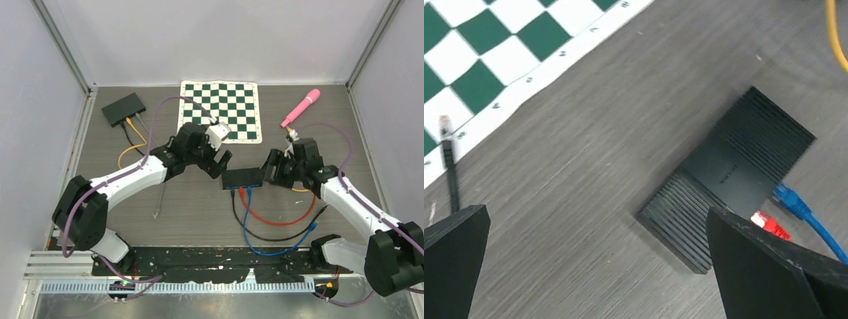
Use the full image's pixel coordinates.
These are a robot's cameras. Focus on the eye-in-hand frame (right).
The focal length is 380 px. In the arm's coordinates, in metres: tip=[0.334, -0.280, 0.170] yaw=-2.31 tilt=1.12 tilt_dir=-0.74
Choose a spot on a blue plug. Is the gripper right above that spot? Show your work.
Blue plug: at (788, 200)
Going straight down, the gripper lands at: (598, 238)
Gap right in the picture ≈ 0.147 m
Gap up in the picture ≈ 0.027 m
Picture right, in the arm's axes = (cos(yaw), sin(yaw)) = (cos(-2.31), sin(-2.31)) = (-0.674, -0.739)
Picture up, in the arm's axes = (-sin(yaw), cos(yaw)) = (0.739, -0.674)
Move = gap right · picture right + gap up · picture up = 0.147 · (-0.674, -0.739) + 0.027 · (0.739, -0.674) = (-0.079, -0.127) m
New position = tip + move = (0.334, -0.280) + (-0.079, -0.127) = (0.255, -0.407) m
Distance to move = √((-0.079)² + (-0.127)²) = 0.150 m
Lined up (within 0.02 m)? 0.150 ≥ 0.02, so no
